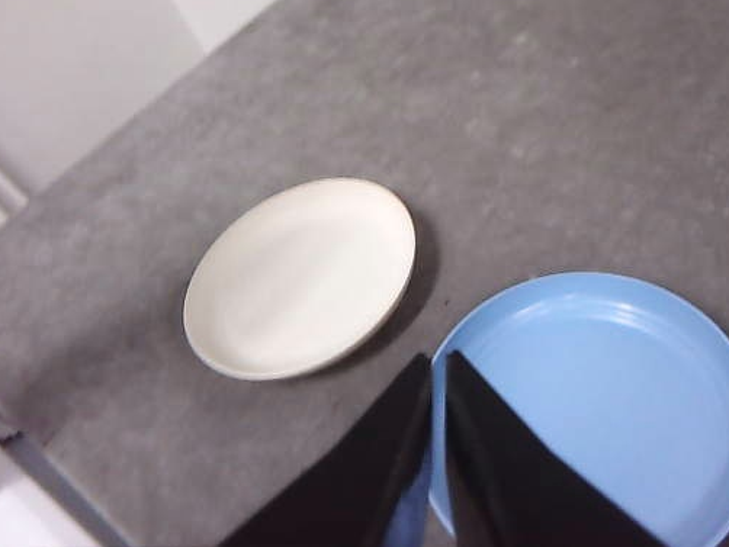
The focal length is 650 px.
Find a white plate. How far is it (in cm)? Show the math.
Position in the image: (299, 279)
Opposite edges: (199, 357), (404, 203)
Size in pixels = √((404 − 199)² + (357 − 203)²) = 256 px
Real size ≈ 19.7 cm
Distance = focal length × real size ÷ size in pixels = 650 × 19.7 ÷ 256 = 50.0 cm
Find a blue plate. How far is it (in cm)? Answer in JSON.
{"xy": [606, 408], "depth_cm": 40.3}
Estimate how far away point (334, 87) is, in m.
0.743
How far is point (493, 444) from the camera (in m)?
0.087
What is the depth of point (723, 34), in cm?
61.1
